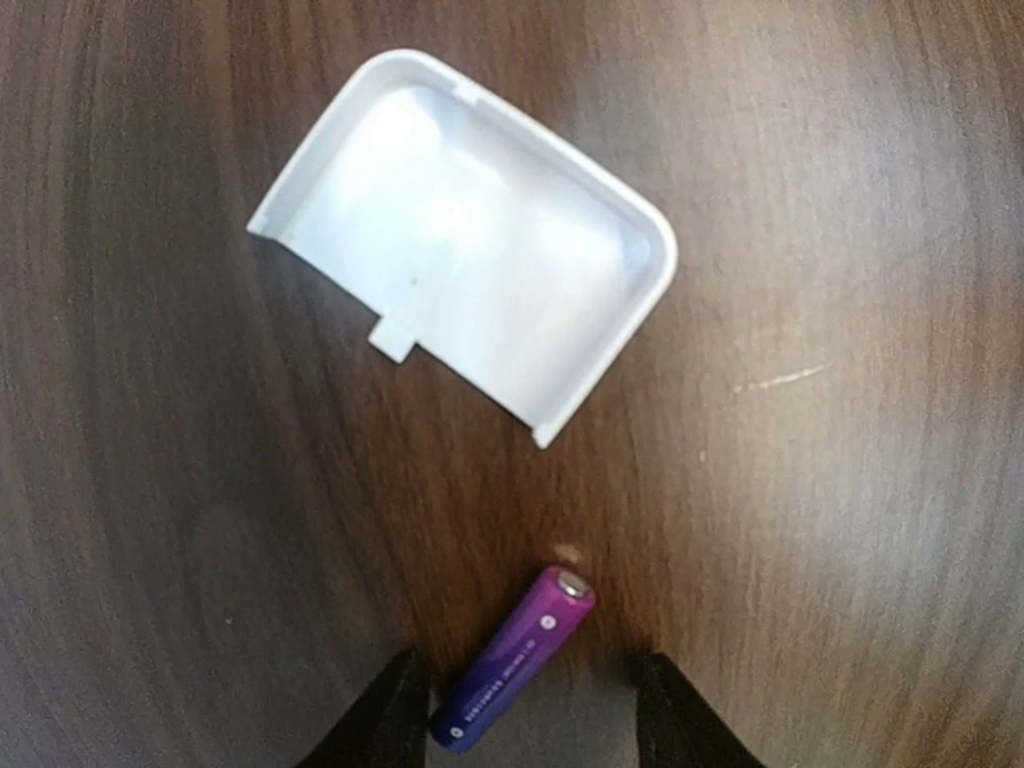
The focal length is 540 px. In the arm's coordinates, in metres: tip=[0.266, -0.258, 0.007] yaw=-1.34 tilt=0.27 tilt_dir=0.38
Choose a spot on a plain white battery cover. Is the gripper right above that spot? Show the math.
Plain white battery cover: at (500, 252)
Going straight down, the gripper lands at: (531, 679)
Offset right in the image ≈ -0.005 m
Offset up in the image ≈ 0.076 m
Image right, in the arm's axes = (cos(yaw), sin(yaw)) = (cos(-1.34), sin(-1.34)) = (0.229, -0.973)
Image up, in the arm's axes = (-sin(yaw), cos(yaw)) = (0.973, 0.229)
Move = offset right * image right + offset up * image up = -0.005 * (0.229, -0.973) + 0.076 * (0.973, 0.229) = (0.073, 0.022) m
Target = tip + move = (0.266, -0.258) + (0.073, 0.022) = (0.339, -0.236) m
Length of the move = sqrt(0.073^2 + 0.022^2) = 0.076 m
Lined up (within 0.02 m)? 0.076 >= 0.02, so no
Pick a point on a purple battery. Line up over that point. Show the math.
Purple battery: at (560, 599)
Going straight down, the gripper lands at: (531, 679)
Offset right in the image ≈ 0.005 m
Offset up in the image ≈ 0.020 m
Image right, in the arm's axes = (cos(yaw), sin(yaw)) = (cos(-1.34), sin(-1.34)) = (0.229, -0.973)
Image up, in the arm's axes = (-sin(yaw), cos(yaw)) = (0.973, 0.229)
Move = offset right * image right + offset up * image up = 0.005 * (0.229, -0.973) + 0.020 * (0.973, 0.229) = (0.021, 0.000) m
Target = tip + move = (0.266, -0.258) + (0.021, 0.000) = (0.287, -0.258) m
Length of the move = sqrt(0.021^2 + 0.000^2) = 0.021 m
Lined up before the move (within 0.02 m)? 0.021 >= 0.02, so no
